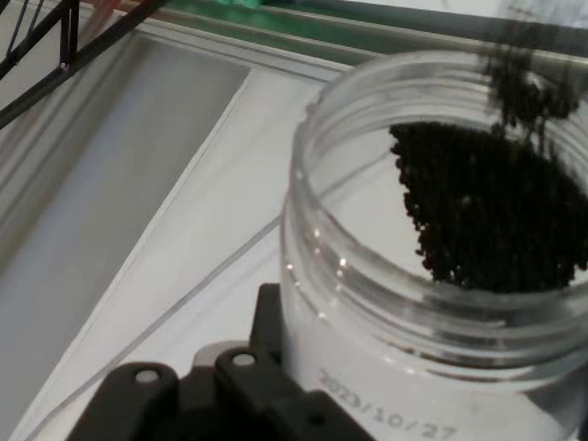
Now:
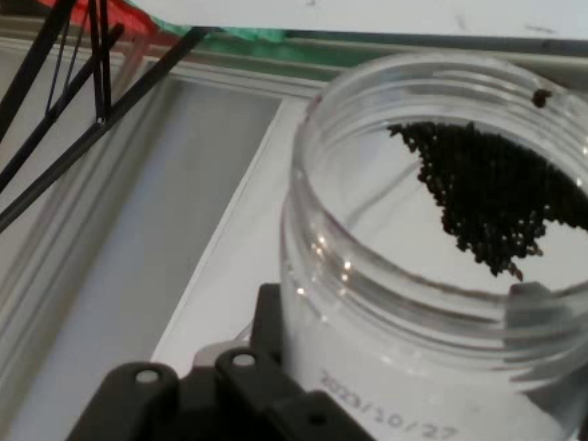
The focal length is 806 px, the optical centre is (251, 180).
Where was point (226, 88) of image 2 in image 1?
[195, 51]
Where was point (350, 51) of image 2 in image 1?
[330, 25]
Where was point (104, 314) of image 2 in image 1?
[47, 266]
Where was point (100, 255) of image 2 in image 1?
[49, 207]
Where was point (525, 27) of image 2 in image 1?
[507, 8]
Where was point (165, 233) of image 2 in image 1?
[117, 190]
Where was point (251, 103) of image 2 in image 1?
[219, 68]
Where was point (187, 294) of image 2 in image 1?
[134, 253]
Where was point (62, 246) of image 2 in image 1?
[9, 193]
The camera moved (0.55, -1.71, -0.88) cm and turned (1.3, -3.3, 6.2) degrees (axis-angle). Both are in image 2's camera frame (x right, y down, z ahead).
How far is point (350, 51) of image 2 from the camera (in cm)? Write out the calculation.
In image 1: (330, 25)
Lens distortion: small
With the camera's turn undone = (330, 25) rotated by (-1.3, 3.3, -6.2) degrees = (360, 33)
Parallax in y = 33 - 51 = -18 px
Pixels from centre = 33 - 180 = -147 px
Depth = (focal length * move down - pixels from centre * move ahead) / parallax = (806 * (-1.71) - (-147) * (-0.88)) / (-18) = (-1378.26 - 129.36) / (-18) = -1507.62 / (-18) = 83.8 cm
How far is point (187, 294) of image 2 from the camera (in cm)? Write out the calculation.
In image 1: (134, 253)
Lens distortion: small
With the camera's turn undone = (134, 253) rotated by (-1.3, 3.3, -6.2) degrees = (190, 281)
Parallax in y = 281 - 294 = -13 px
Pixels from centre = 281 - 180 = 101 px
Depth = (focal length * move down - pixels from centre * move ahead) / parallax = (806 * (-1.71) - 101 * (-0.88)) / (-13) = (-1378.26 - (-88.88)) / (-13) = -1289.38 / (-13) = 99.2 cm
